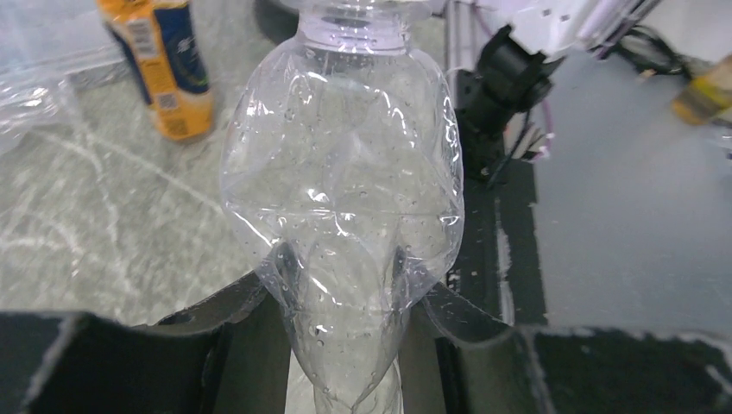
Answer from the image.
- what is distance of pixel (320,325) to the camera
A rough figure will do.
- Around 8 cm.
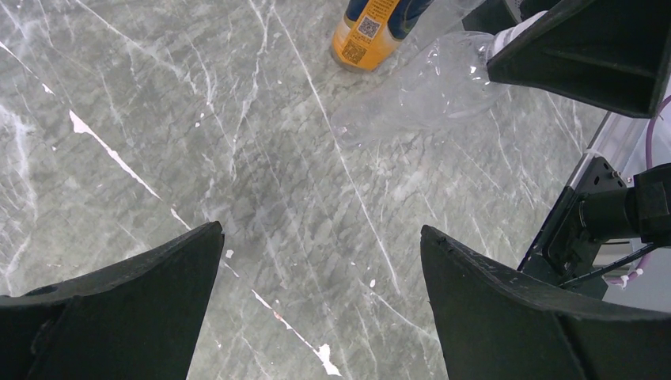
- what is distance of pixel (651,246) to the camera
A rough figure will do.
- Around 38 cm.
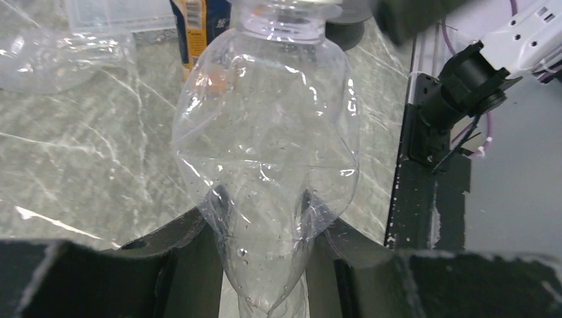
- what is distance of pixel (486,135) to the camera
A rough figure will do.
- Around 51 cm.
